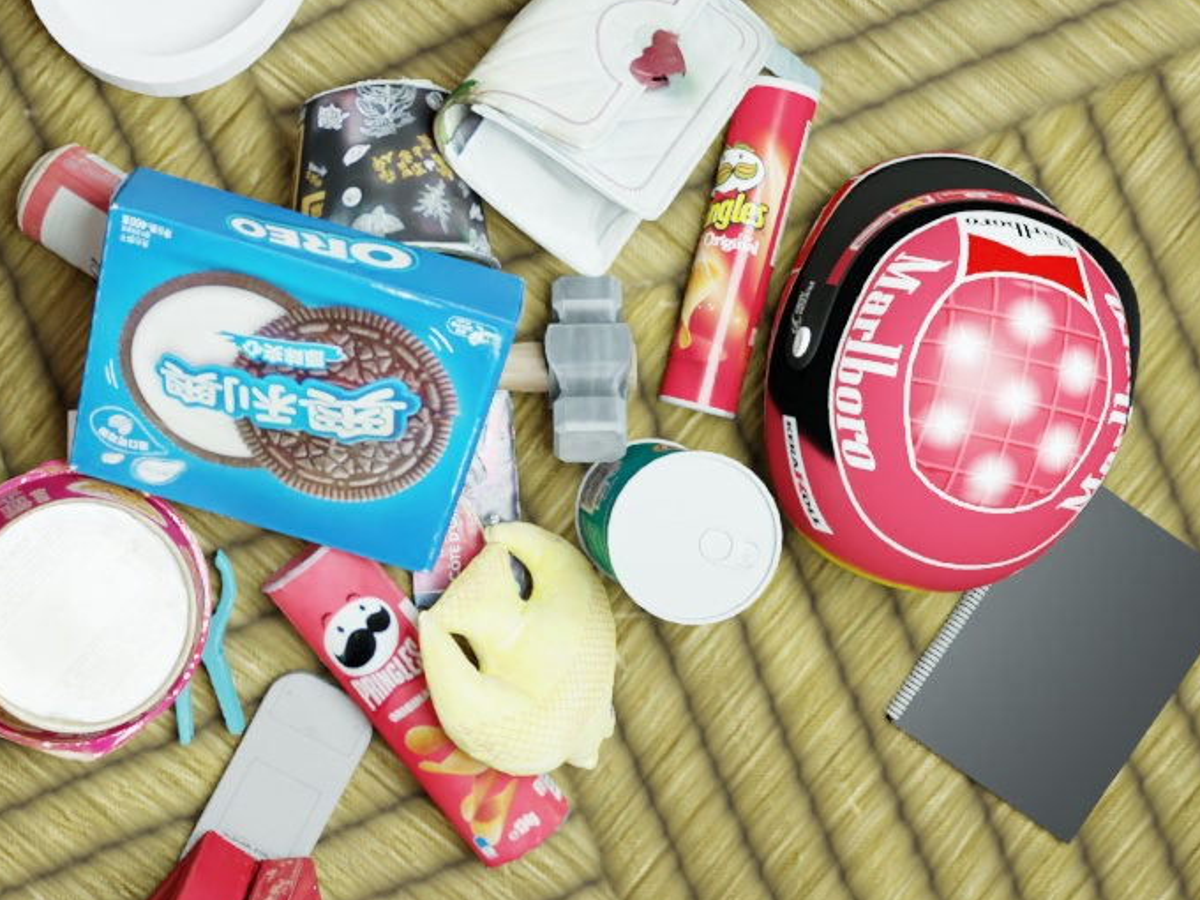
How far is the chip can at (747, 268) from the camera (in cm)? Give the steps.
Opposite edges: (782, 77), (695, 411)
Physical size across the line of sight: about 22.2 cm
Apparent size = sqrt((782 - 695)^2 + (411 - 77)^2) = 345 px
Focal length: about 1620 px
Depth = focal length * physical size / apparent size = 1620 * 22.2 / 345 = 104.2 cm
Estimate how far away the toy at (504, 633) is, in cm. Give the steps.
Opposite edges: (517, 521), (517, 775)
Physical size across the line of sight: about 15.9 cm
Apparent size = 775 - 521 = 254 px
Depth = focal length * physical size / apparent size = 1620 * 15.9 / 254 = 101.4 cm
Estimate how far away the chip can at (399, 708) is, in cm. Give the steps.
Opposite edges: (304, 553), (537, 846)
Physical size across the line of sight: about 23.9 cm
Apparent size = sqrt((537 - 304)^2 + (846 - 553)^2) = 374 px
Depth = focal length * physical size / apparent size = 1620 * 23.9 / 374 = 103.5 cm
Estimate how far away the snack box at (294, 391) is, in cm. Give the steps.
Opposite edges: (93, 317), (483, 429)
Physical size across the line of sight: about 23.9 cm
Apparent size = sqrt((483 - 93)^2 + (429 - 317)^2) = 406 px
Depth = focal length * physical size / apparent size = 1620 * 23.9 / 406 = 95.4 cm
